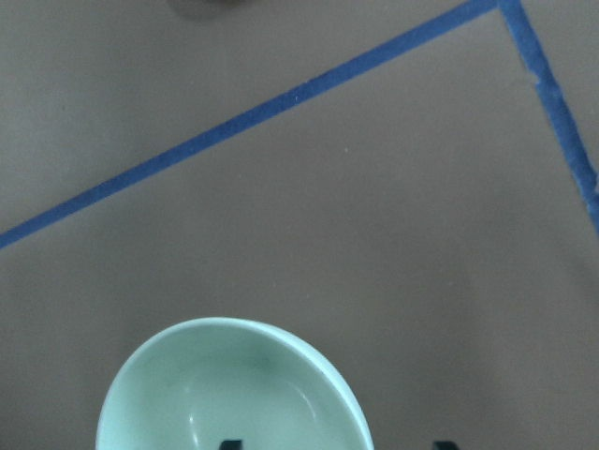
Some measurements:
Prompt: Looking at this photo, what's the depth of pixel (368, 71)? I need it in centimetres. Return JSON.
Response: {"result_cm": 23}

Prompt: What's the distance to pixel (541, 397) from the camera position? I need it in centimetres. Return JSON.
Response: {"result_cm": 20}

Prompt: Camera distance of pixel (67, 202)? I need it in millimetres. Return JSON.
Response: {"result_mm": 291}

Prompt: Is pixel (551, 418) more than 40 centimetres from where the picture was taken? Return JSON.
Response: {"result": false}

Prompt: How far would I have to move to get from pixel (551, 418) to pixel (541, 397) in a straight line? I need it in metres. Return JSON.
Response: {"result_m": 0.01}

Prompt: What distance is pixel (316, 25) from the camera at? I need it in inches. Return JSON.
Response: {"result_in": 9}

